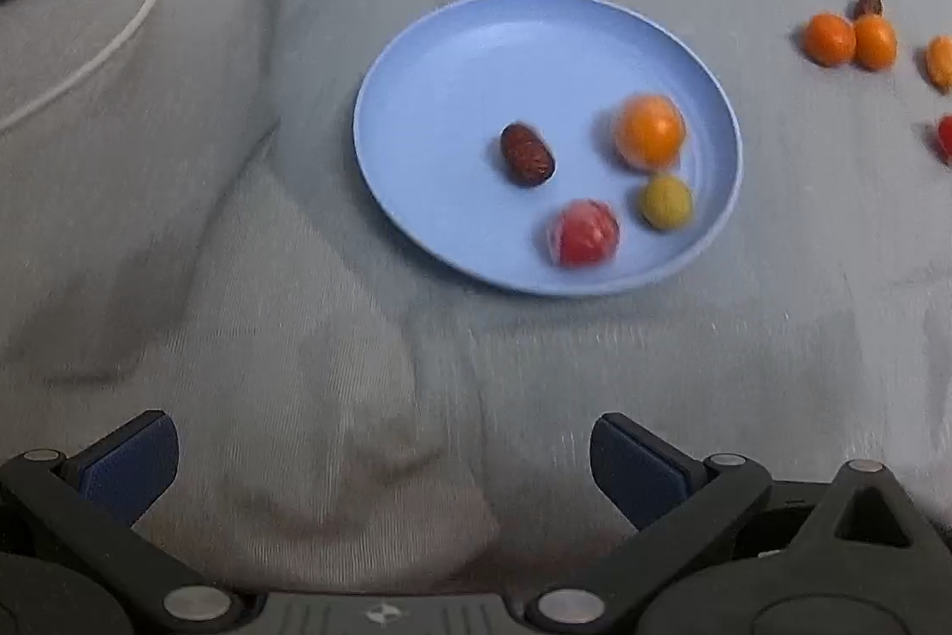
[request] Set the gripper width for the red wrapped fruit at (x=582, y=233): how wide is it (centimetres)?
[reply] roughly 3.3 cm
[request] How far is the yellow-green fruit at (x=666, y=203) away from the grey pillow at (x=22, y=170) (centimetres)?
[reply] roughly 26.5 cm
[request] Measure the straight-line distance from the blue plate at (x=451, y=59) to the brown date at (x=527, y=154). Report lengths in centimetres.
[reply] roughly 8.7 cm
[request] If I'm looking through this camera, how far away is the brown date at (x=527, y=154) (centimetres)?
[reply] roughly 29.1 cm
